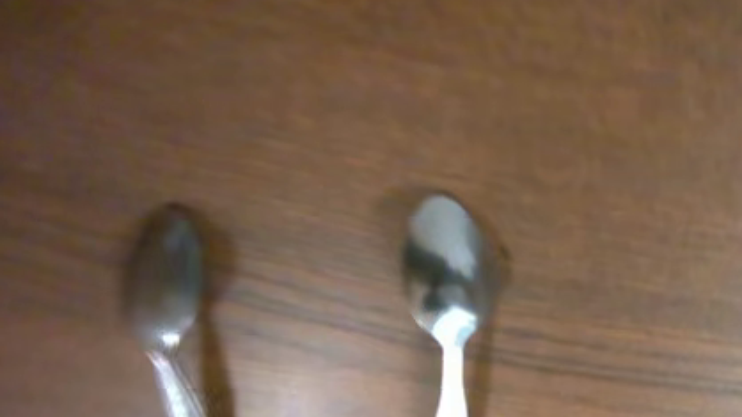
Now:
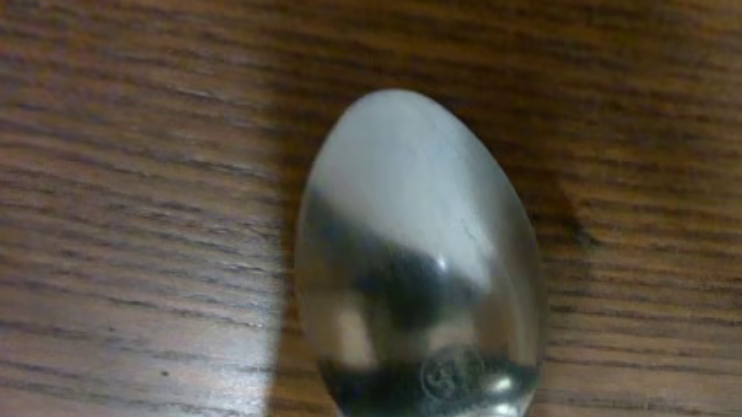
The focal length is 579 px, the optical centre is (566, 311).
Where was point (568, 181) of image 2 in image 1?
[505, 234]
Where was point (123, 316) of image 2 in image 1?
[318, 280]
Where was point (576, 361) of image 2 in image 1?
[508, 312]
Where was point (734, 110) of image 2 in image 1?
[566, 211]
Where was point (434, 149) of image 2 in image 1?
[454, 220]
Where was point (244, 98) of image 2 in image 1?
[386, 197]
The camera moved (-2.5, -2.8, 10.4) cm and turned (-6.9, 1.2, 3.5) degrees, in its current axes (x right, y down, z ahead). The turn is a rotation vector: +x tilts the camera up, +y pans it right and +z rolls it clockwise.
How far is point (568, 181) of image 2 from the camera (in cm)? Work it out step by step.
Match in image 1: (505, 234)
Lens distortion: small
Corrected for the turn = (505, 234) rotated by (6.9, -1.2, -3.5) degrees = (484, 166)
Parallax in x = 484 - 568 = -84 px
Pixels from centre = 484 - 566 = -82 px
Depth = (focal length × move right - pixels from centre × move ahead) / parallax = (579 × (-2.5) - (-82) × 10.4) / (-84) = (-1447.5 - (-852.8)) / (-84) = -594.7 / (-84) = 7.1 cm
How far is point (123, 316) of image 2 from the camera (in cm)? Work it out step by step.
Match in image 1: (318, 280)
Lens distortion: small
Corrected for the turn = (318, 280) rotated by (6.9, -1.2, -3.5) degrees = (297, 225)
Parallax in x = 297 - 123 = 174 px
Pixels from centre = 297 - 566 = -269 px
Depth = (focal length × move right - pixels from centre × move ahead) / parallax = (579 × (-2.5) - (-269) × 10.4) / 174 = (-1447.5 - (-2797.6)) / 174 = 1350.1 / 174 = 7.8 cm
